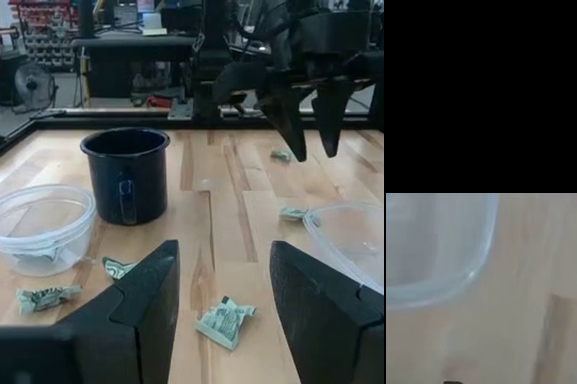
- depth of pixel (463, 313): 19.8 centimeters
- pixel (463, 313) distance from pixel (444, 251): 3.0 centimeters
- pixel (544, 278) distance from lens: 21.1 centimeters
